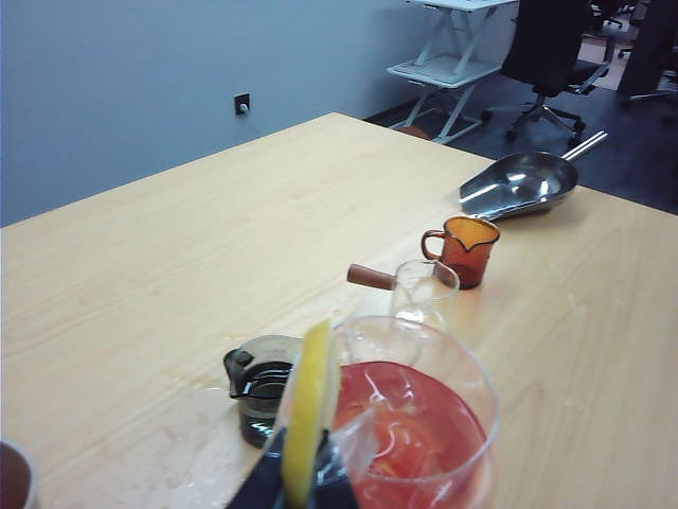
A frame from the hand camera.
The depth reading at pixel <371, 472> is 0.15 m.
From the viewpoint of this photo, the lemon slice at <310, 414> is 0.09 m away.
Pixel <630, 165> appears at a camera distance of 2.85 m.
